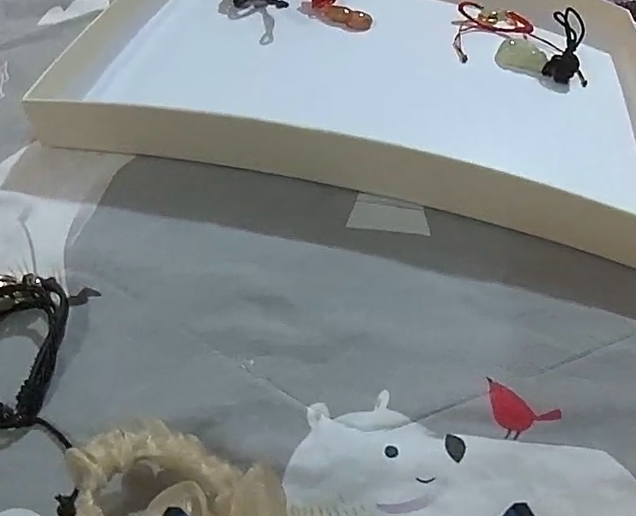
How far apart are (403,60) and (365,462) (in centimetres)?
23.2

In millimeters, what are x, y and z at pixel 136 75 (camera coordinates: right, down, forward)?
(-106, -111, 288)

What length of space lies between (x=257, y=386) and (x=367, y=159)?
0.101m

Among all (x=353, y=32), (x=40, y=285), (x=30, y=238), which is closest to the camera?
(x=40, y=285)

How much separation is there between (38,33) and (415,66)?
270mm

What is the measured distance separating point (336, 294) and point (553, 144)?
15.5 centimetres

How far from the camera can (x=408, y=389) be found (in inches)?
7.23

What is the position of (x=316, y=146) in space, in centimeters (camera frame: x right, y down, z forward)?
(-0.1, -4.7, 21.7)

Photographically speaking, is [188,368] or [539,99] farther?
[539,99]

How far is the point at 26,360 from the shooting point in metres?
0.187

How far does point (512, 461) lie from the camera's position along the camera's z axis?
16.9cm

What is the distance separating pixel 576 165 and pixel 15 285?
0.898ft

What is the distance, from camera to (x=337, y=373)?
0.187 meters

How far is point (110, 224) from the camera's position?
225 millimetres

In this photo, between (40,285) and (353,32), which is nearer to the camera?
(40,285)

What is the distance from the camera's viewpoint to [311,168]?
23.0cm

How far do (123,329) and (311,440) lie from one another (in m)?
0.085

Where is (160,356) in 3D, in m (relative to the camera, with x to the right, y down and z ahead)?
(-0.059, 0.035, 0.189)

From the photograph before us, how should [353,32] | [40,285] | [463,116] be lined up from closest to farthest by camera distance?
[40,285] < [463,116] < [353,32]

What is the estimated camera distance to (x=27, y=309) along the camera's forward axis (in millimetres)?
200

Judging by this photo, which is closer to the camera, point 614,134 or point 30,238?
point 30,238

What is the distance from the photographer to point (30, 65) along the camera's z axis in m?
0.306

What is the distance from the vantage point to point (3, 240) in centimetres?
22.2
